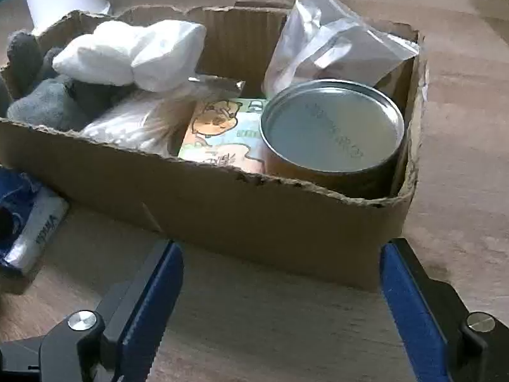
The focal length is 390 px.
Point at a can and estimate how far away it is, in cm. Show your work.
Pixel: (333, 134)
Edges: (263, 114), (397, 151)
Span in the image = √((397 − 263)² + (151 − 114)²) = 139 px
Actual span ≈ 5.3 cm
Depth = focal length × actual span / span in the image = 390 × 5.3 / 139 = 14.9 cm
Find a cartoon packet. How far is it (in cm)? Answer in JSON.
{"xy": [224, 134], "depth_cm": 20.2}
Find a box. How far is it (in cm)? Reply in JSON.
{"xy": [305, 229], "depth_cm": 13.7}
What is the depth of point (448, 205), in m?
0.19
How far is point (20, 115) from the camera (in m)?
0.20
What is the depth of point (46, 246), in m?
0.19
